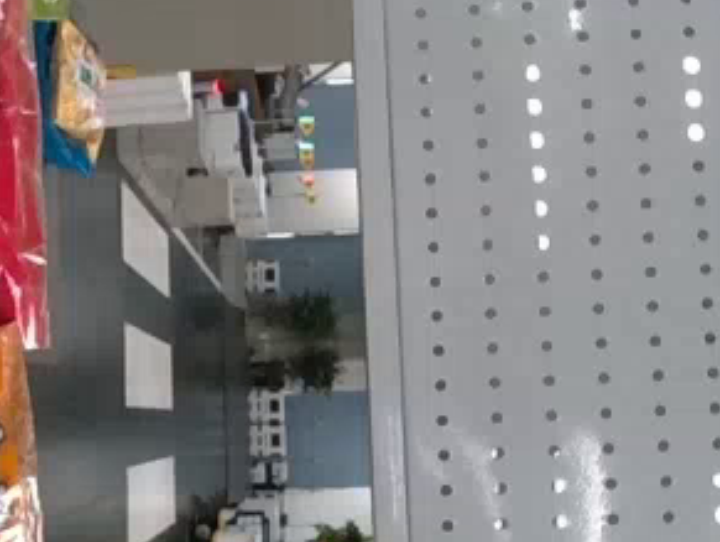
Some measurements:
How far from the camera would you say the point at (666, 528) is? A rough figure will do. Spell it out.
Forty-five centimetres
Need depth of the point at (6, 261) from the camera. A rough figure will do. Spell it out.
Forty-three centimetres
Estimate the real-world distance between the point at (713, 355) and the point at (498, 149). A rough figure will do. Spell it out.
Fourteen centimetres
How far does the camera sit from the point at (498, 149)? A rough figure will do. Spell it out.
Forty-seven centimetres
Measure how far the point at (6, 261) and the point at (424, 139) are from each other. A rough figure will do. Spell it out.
Twenty centimetres
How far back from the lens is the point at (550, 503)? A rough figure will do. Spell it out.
Forty-five centimetres
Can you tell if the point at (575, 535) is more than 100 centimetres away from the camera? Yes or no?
No
